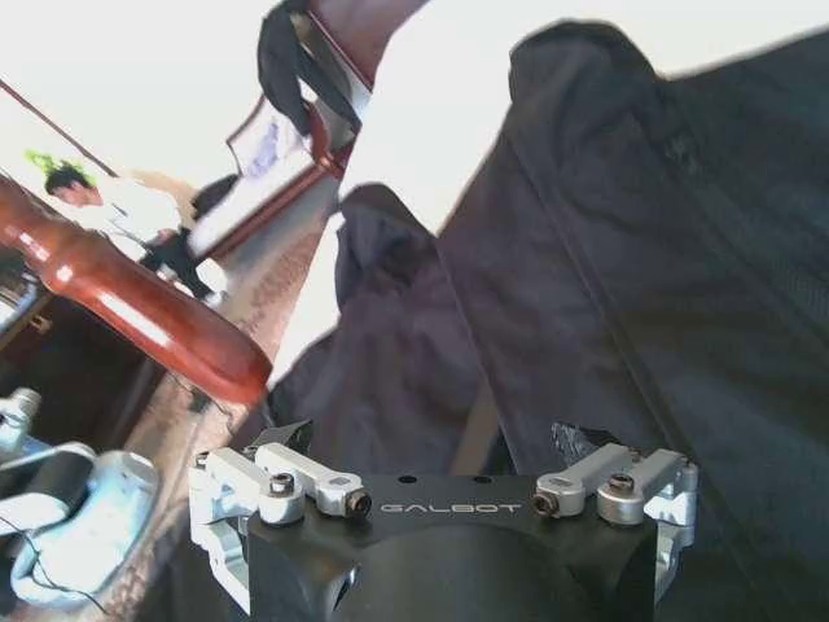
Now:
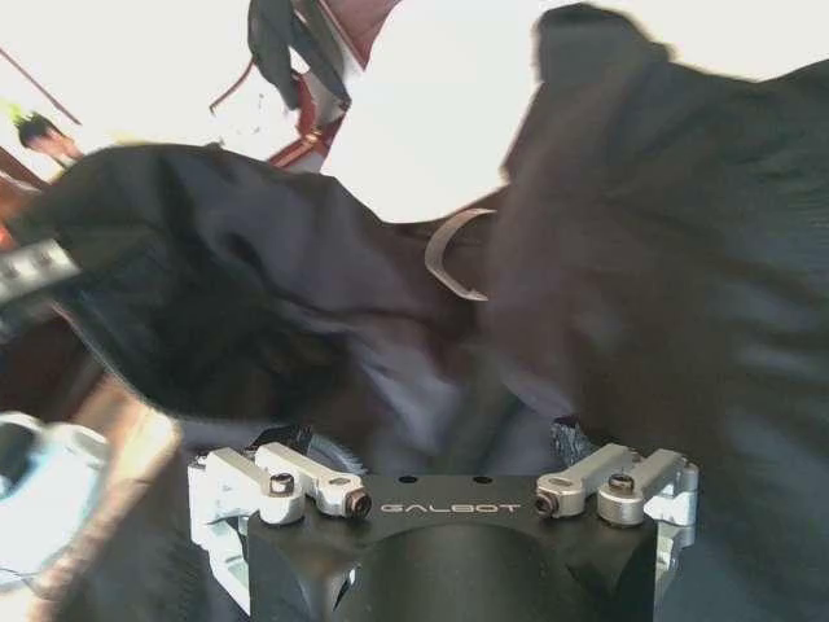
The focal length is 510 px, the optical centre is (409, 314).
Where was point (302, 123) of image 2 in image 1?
[315, 148]
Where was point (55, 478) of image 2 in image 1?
[112, 502]
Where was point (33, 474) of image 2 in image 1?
[92, 499]
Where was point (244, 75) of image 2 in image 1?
[257, 109]
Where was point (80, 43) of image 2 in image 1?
[105, 95]
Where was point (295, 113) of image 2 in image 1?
[308, 139]
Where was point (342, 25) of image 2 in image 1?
[347, 53]
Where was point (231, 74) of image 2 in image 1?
[245, 109]
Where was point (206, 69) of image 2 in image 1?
[221, 106]
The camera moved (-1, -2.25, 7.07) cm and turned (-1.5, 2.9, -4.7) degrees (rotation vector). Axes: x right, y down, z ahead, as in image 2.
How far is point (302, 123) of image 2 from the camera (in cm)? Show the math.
In image 1: (315, 148)
Lens distortion: small
Without the rotation = (315, 148) rotated by (1.5, -2.9, 4.7) degrees = (302, 123)
Parallax in x = 302 - 302 = 0 px, too small to triangulate
Depth ~ 278.3 cm
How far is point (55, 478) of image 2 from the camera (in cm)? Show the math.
In image 1: (112, 502)
Lens distortion: small
Without the rotation = (112, 502) rotated by (1.5, -2.9, 4.7) degrees = (65, 466)
Parallax in y = 466 - 478 = -12 px
Pixels from centre = 466 - 314 = 152 px
Depth = (focal length * move down - pixels from centre * move ahead) / parallax = (510 * (-2.25) - 152 * 7.07) / (-12) = (-1147.5 - 1074.64) / (-12) = -2222.14 / (-12) = 185.2 cm
